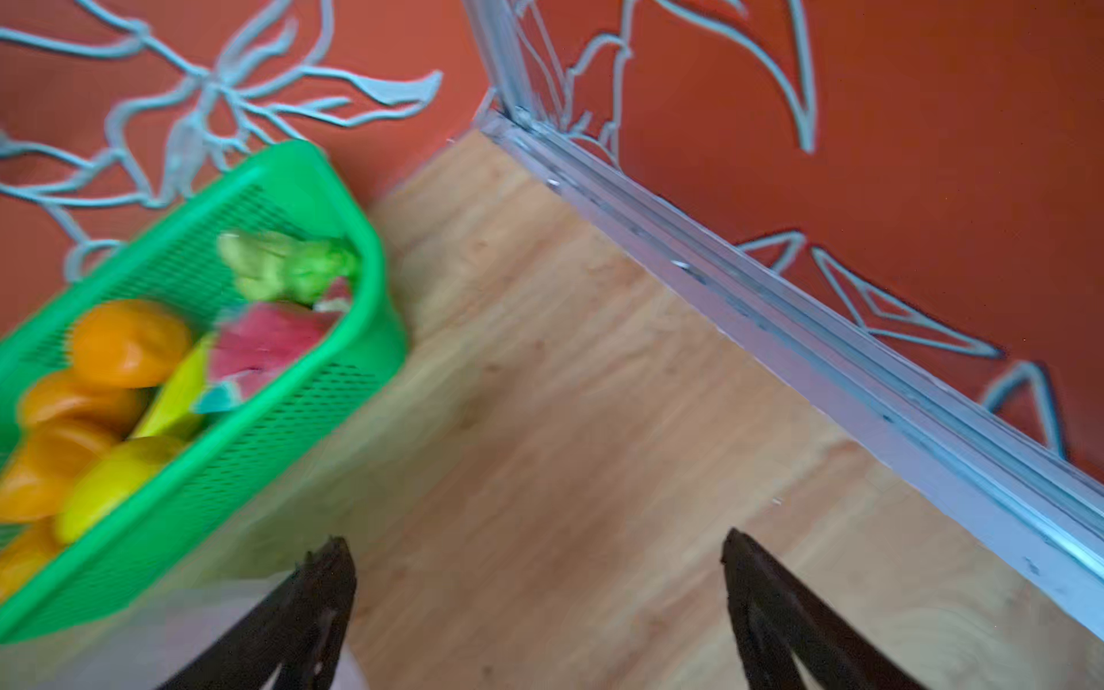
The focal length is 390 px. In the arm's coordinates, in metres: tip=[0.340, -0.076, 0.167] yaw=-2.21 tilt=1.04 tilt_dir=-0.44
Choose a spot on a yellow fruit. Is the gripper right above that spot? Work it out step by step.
Yellow fruit: pixel (135, 458)
Spot straight below the gripper: (619, 569)
Gap right in the picture ≈ -0.314 m
Gap up in the picture ≈ 0.064 m
Picture right, in the arm's axes = (cos(yaw), sin(yaw)) = (cos(-2.21), sin(-2.21)) = (-0.597, -0.803)
Picture up, in the arm's axes = (-sin(yaw), cos(yaw)) = (0.803, -0.597)
Move = gap right × picture right + gap up × picture up = -0.314 × (-0.597, -0.803) + 0.064 × (0.803, -0.597) = (0.239, 0.214) m
Target = tip + move = (0.340, -0.076) + (0.239, 0.214) = (0.579, 0.138) m
Distance to move = √(0.239² + 0.214²) = 0.321 m
Lined up (within 0.02 m)? 0.321 ≥ 0.02, so no
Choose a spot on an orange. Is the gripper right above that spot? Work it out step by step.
Orange: pixel (128, 341)
Spot straight below the gripper: (619, 569)
Gap right in the picture ≈ -0.391 m
Gap up in the picture ≈ 0.162 m
Picture right, in the arm's axes = (cos(yaw), sin(yaw)) = (cos(-2.21), sin(-2.21)) = (-0.597, -0.803)
Picture up, in the arm's axes = (-sin(yaw), cos(yaw)) = (0.803, -0.597)
Move = gap right × picture right + gap up × picture up = -0.391 × (-0.597, -0.803) + 0.162 × (0.803, -0.597) = (0.364, 0.217) m
Target = tip + move = (0.340, -0.076) + (0.364, 0.217) = (0.704, 0.141) m
Distance to move = √(0.364² + 0.217²) = 0.424 m
Lined up (within 0.02 m)? 0.424 ≥ 0.02, so no
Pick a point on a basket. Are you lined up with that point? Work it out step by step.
Basket: pixel (281, 192)
Spot straight below the gripper: (619, 569)
Gap right in the picture ≈ -0.293 m
Gap up in the picture ≈ 0.308 m
Picture right, in the arm's axes = (cos(yaw), sin(yaw)) = (cos(-2.21), sin(-2.21)) = (-0.597, -0.803)
Picture up, in the arm's axes = (-sin(yaw), cos(yaw)) = (0.803, -0.597)
Move = gap right × picture right + gap up × picture up = -0.293 × (-0.597, -0.803) + 0.308 × (0.803, -0.597) = (0.422, 0.051) m
Target = tip + move = (0.340, -0.076) + (0.422, 0.051) = (0.762, -0.025) m
Distance to move = √(0.422² + 0.051²) = 0.425 m
Lined up (within 0.02 m)? 0.425 ≥ 0.02, so no
